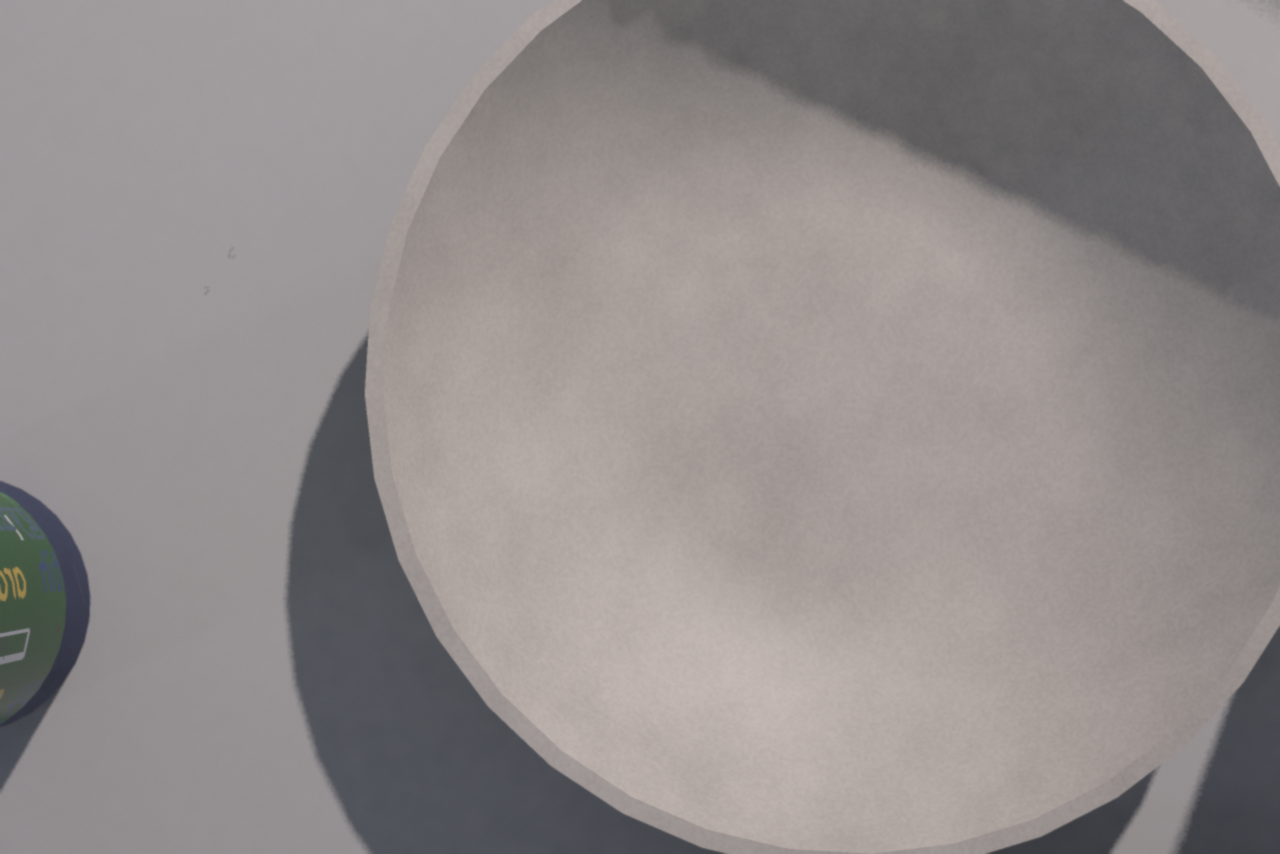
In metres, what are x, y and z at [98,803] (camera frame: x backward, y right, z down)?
(-0.341, -0.098, 0.068)

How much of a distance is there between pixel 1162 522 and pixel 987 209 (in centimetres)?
6.4

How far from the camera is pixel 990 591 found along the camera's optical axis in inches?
13.28

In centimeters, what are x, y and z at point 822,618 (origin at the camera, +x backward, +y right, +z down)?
(-33.8, 3.3, 3.5)

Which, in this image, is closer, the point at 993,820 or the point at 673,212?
the point at 993,820

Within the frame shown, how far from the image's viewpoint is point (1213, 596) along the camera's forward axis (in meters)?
0.316

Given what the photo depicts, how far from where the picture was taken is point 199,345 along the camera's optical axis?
0.345m

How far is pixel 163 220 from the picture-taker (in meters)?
0.346

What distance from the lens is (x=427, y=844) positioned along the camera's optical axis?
341 mm

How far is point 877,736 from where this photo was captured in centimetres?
32.6

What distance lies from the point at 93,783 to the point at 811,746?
5.14 inches

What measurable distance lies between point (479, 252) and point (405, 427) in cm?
3.5

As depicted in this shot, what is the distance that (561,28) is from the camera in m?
0.312

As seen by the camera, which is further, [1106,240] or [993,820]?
[1106,240]

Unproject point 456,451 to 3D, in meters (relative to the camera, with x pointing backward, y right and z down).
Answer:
(-0.322, -0.031, 0.004)

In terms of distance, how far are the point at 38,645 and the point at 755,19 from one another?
163 mm

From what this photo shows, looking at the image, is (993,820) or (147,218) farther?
(147,218)

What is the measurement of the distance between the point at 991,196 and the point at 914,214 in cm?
1.4

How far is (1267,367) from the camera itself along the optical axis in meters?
0.318

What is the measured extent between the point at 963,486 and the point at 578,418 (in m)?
0.071

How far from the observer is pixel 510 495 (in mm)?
328
